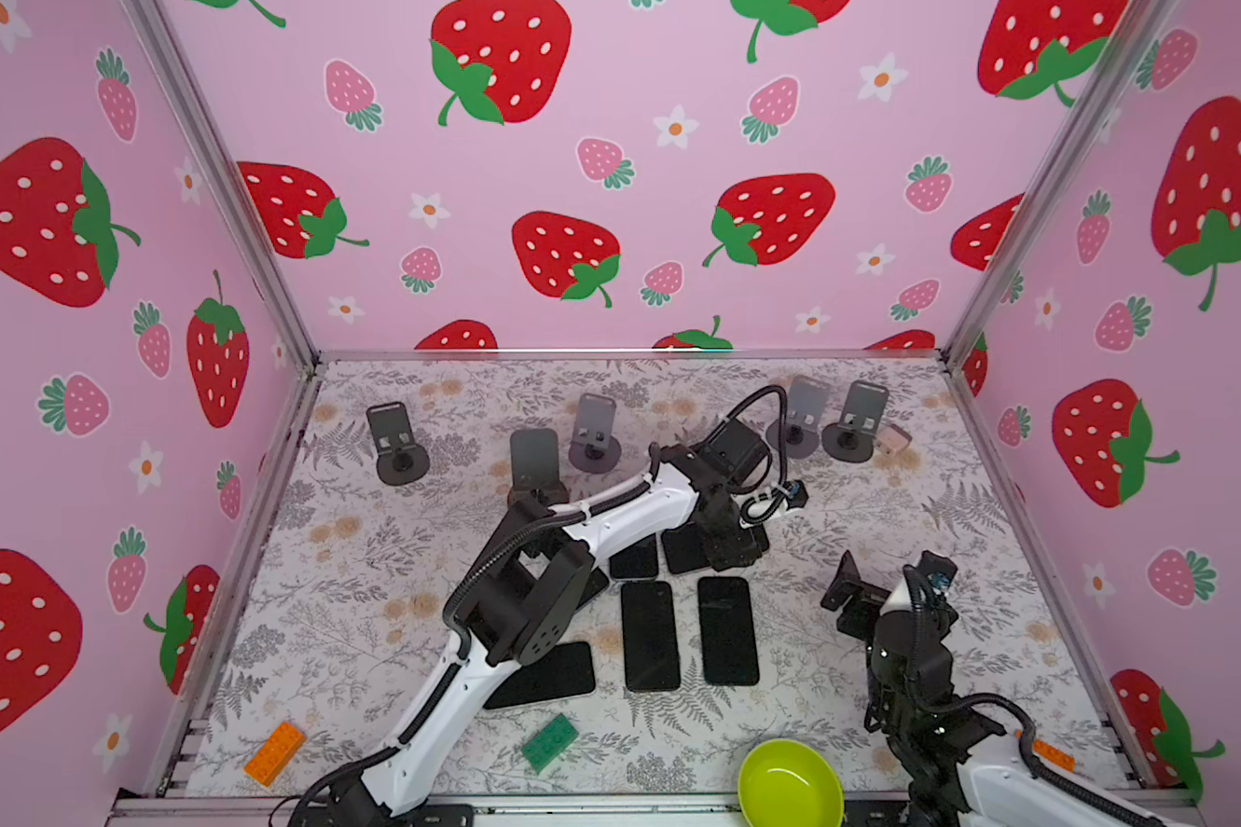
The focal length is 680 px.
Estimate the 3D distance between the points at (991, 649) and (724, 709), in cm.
36.7
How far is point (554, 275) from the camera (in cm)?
115.9
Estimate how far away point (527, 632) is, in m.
0.593
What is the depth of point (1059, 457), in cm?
99.7
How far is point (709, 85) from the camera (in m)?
0.913
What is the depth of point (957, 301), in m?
1.184
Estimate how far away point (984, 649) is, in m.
0.894
